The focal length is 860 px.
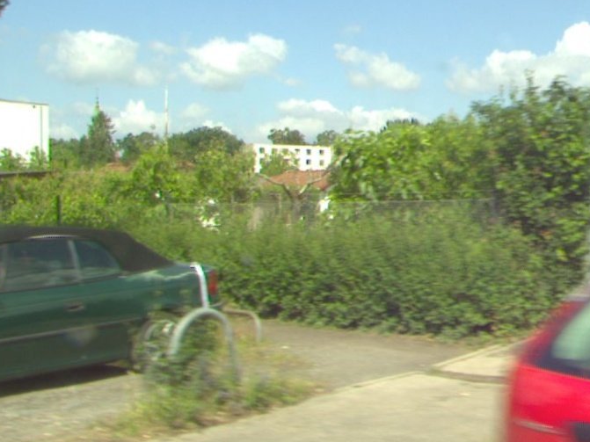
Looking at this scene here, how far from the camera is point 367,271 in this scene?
10.8 meters

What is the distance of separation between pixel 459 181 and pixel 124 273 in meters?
5.24

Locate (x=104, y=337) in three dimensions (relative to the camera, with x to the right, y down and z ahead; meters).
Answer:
(-1.60, 0.99, 8.30)

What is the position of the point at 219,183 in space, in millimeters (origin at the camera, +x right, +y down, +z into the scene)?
(-1417, -734, 18438)

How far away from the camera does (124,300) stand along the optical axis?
8440 mm

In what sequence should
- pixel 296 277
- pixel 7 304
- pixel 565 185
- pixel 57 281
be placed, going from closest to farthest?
pixel 7 304 < pixel 57 281 < pixel 565 185 < pixel 296 277

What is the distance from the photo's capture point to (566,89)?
1108cm

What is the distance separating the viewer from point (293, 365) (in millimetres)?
8878

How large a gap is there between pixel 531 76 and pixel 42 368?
10720 mm

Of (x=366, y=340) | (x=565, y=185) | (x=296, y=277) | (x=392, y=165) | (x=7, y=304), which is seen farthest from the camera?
(x=392, y=165)

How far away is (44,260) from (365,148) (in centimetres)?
807

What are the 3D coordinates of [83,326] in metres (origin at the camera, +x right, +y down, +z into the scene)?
(-1.72, 0.87, 8.13)

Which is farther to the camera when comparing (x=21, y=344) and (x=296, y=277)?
(x=296, y=277)

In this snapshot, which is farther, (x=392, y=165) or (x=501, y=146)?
(x=392, y=165)

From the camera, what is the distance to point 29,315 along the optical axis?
7.76 metres

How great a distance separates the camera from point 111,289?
8.36m

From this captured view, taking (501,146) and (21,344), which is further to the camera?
(501,146)

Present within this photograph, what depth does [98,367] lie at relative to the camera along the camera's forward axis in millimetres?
9081

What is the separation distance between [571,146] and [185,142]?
16343 mm

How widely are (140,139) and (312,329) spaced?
34.9 feet

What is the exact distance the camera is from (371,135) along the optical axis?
16.8m

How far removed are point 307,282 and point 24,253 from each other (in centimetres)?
389

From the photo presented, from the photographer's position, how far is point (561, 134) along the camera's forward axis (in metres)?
11.4
